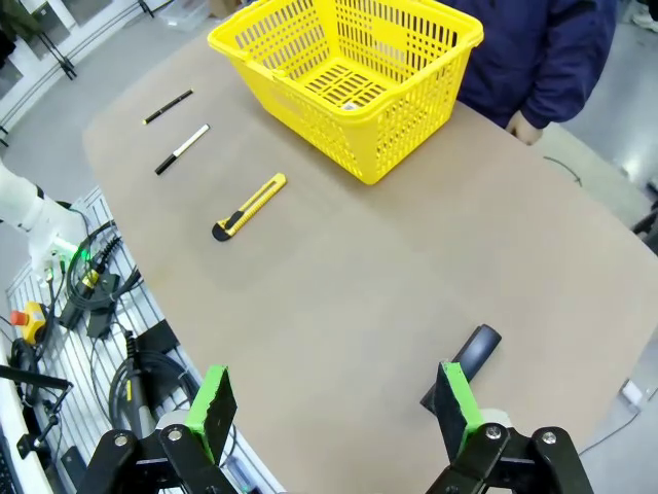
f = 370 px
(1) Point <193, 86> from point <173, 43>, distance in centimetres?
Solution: It comes to 244.5 cm.
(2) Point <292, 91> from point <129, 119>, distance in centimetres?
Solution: It comes to 57.9 cm.
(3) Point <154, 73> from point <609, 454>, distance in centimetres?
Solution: It comes to 194.9 cm.
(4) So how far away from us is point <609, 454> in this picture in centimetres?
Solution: About 97.9 cm.
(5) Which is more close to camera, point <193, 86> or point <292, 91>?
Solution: It looks like point <292, 91> is nearer.
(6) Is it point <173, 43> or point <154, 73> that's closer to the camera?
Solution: It looks like point <154, 73> is nearer.
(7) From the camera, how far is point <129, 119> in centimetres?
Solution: It's roughly 76.4 cm from the lens.
